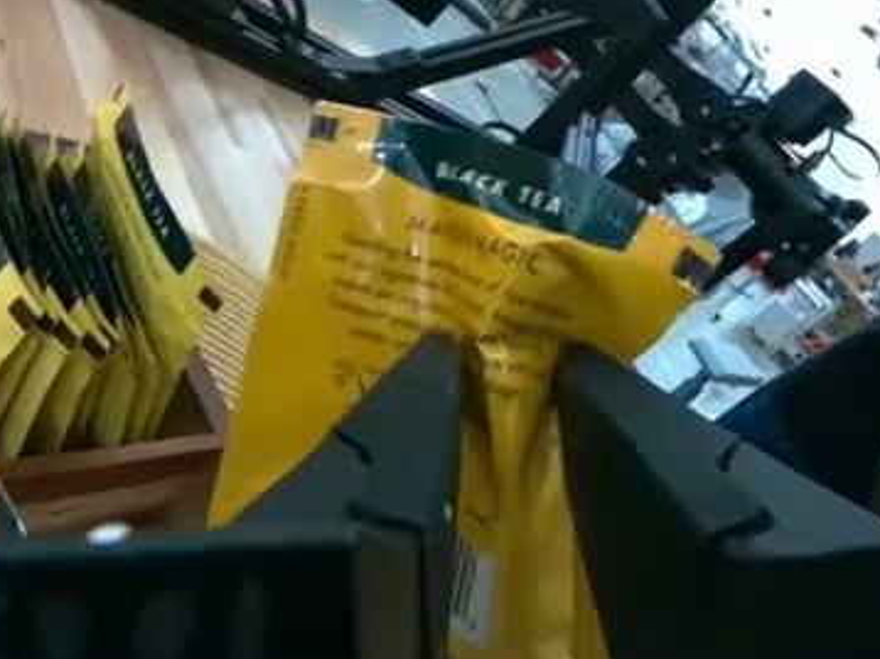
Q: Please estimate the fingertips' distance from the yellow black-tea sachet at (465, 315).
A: Roughly 13 millimeters.
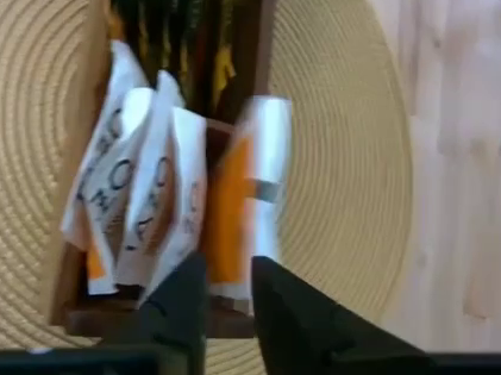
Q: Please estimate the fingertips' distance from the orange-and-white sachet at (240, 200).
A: Roughly 23 millimeters.
